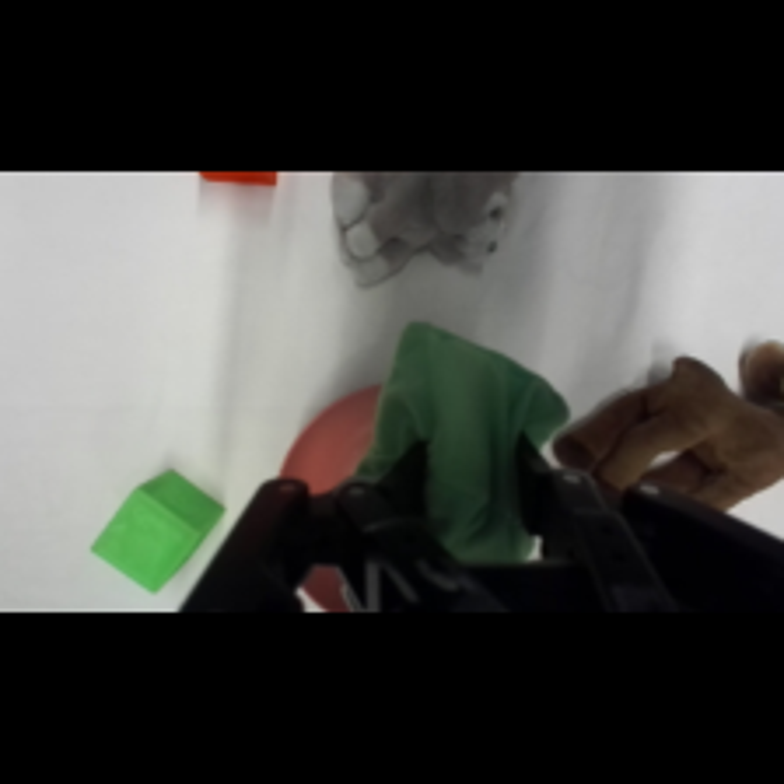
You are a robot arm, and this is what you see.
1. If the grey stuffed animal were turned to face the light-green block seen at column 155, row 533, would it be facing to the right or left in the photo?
left
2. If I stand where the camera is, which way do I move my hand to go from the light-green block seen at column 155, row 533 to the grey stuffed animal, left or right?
right
